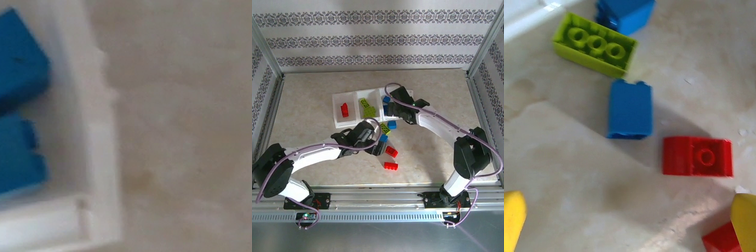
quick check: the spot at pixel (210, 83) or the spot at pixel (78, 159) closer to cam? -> The spot at pixel (78, 159), I think.
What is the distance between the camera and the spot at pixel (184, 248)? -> The depth is 0.227 meters.
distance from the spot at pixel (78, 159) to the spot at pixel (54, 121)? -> approx 0.036 meters
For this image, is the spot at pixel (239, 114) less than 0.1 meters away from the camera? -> Nope.
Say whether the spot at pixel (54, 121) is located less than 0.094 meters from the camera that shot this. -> Nope.
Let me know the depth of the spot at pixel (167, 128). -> 0.241 meters or so.
